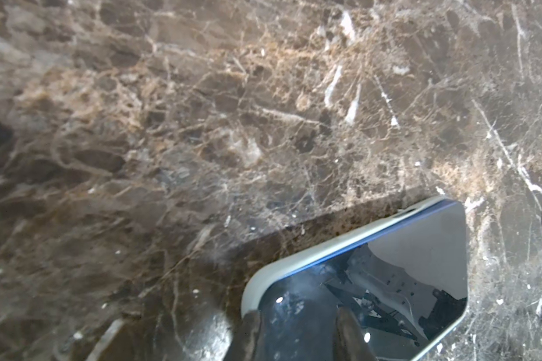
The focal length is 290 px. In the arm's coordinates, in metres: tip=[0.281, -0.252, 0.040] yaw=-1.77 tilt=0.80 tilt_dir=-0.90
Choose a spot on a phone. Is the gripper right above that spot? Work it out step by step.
Phone: pixel (390, 271)
Going straight down, the gripper lands at: (268, 313)
Gap right in the picture ≈ 0.066 m
Gap up in the picture ≈ 0.005 m
Picture right, in the arm's axes = (cos(yaw), sin(yaw)) = (cos(-1.77), sin(-1.77)) = (-0.198, -0.980)
Picture up, in the arm's axes = (-sin(yaw), cos(yaw)) = (0.980, -0.198)
Move = gap right × picture right + gap up × picture up = 0.066 × (-0.198, -0.980) + 0.005 × (0.980, -0.198) = (-0.008, -0.066) m
Goal = tip + move = (0.281, -0.252) + (-0.008, -0.066) = (0.273, -0.318) m
Length of the move = √((-0.008)² + (-0.066)²) = 0.066 m
Lined up (within 0.02 m)? 0.066 ≥ 0.02, so no
